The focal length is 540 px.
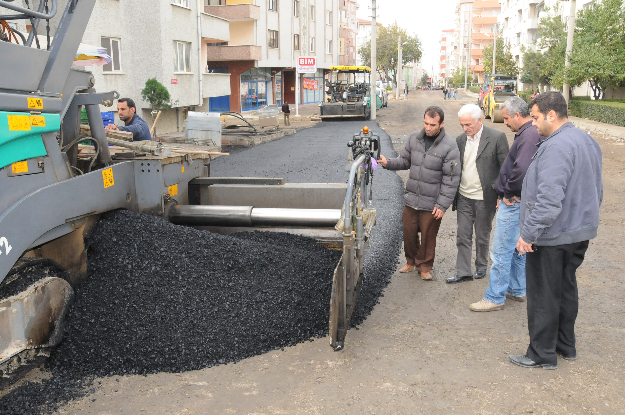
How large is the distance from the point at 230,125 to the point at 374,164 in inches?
675

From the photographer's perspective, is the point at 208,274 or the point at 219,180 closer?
the point at 208,274

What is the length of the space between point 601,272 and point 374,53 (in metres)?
23.4

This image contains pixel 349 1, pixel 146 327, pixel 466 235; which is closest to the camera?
pixel 146 327

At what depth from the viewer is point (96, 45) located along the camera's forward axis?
15.9m

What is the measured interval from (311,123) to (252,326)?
22110 mm

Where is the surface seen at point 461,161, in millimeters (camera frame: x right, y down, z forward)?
(1416, -434, 5098)

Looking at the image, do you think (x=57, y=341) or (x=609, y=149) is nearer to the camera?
(x=57, y=341)

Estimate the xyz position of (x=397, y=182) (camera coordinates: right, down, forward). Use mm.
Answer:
(1635, -473, 10289)

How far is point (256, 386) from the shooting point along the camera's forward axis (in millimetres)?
3379

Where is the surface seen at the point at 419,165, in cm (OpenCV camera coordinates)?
(102, -40, 512)

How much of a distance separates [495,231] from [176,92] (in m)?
17.9

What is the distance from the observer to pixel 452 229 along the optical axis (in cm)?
725

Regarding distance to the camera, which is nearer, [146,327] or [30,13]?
[30,13]

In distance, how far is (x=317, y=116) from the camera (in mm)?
28375

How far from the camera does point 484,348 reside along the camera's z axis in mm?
3902

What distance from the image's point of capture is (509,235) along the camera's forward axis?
14.7 feet

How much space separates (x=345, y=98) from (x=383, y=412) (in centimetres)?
2596

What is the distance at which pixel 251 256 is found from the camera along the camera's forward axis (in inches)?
169

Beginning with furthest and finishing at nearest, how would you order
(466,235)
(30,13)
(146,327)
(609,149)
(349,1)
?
1. (349,1)
2. (609,149)
3. (466,235)
4. (146,327)
5. (30,13)

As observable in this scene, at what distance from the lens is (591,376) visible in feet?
11.5

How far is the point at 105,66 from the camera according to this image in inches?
667

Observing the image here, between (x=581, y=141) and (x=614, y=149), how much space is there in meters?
13.9
